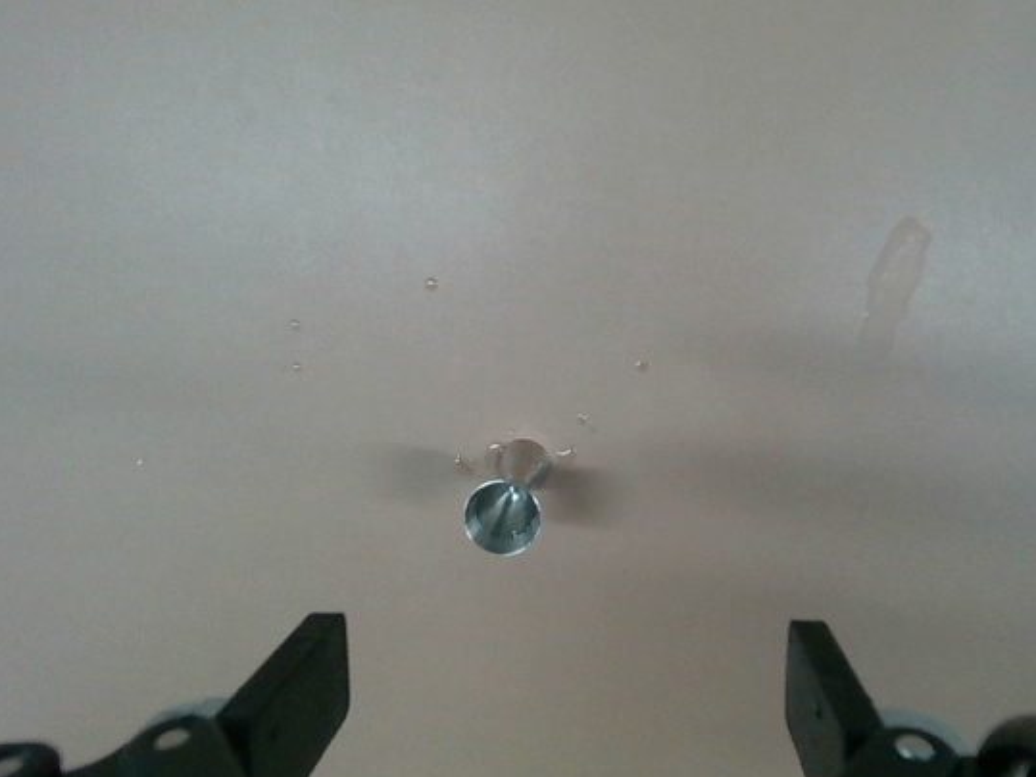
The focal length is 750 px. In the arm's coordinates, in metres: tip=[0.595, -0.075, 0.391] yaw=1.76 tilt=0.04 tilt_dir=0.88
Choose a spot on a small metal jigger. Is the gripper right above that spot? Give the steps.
Small metal jigger: pixel (502, 508)
Spot straight below the gripper: (586, 393)
Error right in the image ~ -0.052 m
Error up in the image ~ -0.055 m
Image right, in the arm's axes = (cos(yaw), sin(yaw)) = (cos(1.76), sin(1.76)) = (-0.188, 0.982)
Image up, in the arm's axes = (-sin(yaw), cos(yaw)) = (-0.982, -0.188)
Move = error right * image right + error up * image up = -0.052 * (-0.188, 0.982) + (-0.055) * (-0.982, -0.188) = (0.064, -0.041) m
Target = tip + move = (0.595, -0.075) + (0.064, -0.041) = (0.659, -0.116) m
Length of the move = sqrt(0.064**2 + (-0.041)**2) = 0.076 m
Lined up (within 0.02 m)? 0.076 >= 0.02, so no
